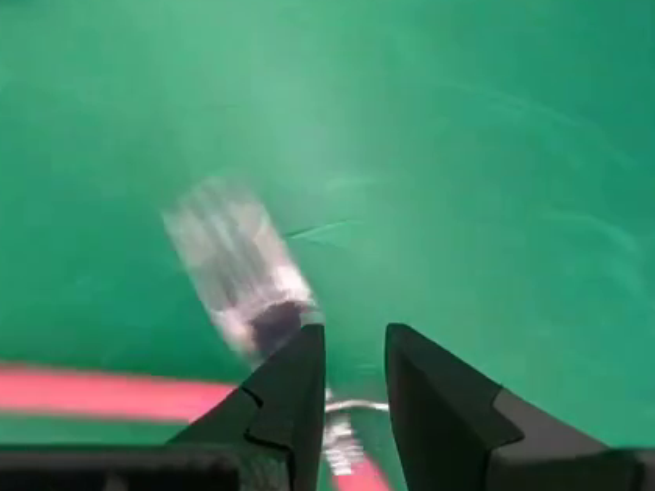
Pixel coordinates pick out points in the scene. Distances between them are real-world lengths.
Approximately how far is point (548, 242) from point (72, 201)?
6.34 inches

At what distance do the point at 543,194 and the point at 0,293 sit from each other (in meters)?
0.185

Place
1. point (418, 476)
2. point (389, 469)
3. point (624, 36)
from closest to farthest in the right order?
point (418, 476), point (389, 469), point (624, 36)

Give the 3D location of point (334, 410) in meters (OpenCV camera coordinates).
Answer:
(0.002, 0.053, 0.161)

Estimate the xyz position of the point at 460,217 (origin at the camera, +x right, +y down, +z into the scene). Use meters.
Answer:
(0.045, -0.009, 0.176)

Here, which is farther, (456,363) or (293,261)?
(293,261)

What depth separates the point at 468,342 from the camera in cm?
17.1

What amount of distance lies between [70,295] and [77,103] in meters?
0.064

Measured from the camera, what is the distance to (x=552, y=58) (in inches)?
7.26

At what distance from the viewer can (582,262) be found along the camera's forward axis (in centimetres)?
17.8

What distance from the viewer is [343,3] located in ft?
0.590

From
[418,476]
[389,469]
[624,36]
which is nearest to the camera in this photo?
[418,476]

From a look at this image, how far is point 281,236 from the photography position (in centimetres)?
17.0

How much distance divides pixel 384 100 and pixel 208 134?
0.061m

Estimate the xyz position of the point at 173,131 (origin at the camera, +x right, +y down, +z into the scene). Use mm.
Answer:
(-52, -38, 170)

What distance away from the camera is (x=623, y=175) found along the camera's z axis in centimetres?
18.2

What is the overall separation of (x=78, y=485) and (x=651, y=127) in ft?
0.685

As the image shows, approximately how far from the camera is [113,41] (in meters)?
0.172

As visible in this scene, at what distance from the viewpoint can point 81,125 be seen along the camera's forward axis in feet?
0.551

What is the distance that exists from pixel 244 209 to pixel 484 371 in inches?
3.81

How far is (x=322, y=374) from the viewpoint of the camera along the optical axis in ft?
0.289

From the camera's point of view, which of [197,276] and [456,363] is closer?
[456,363]

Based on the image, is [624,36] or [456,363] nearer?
[456,363]
